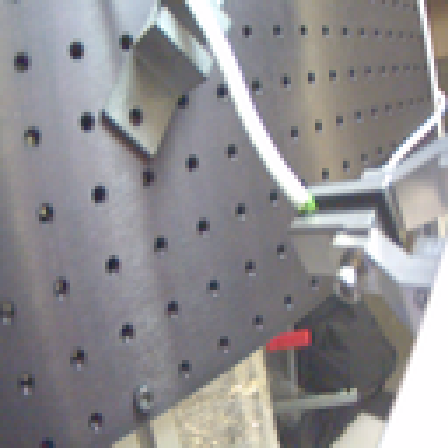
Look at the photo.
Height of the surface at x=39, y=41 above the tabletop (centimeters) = 0.0
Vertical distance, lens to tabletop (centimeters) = 16.3
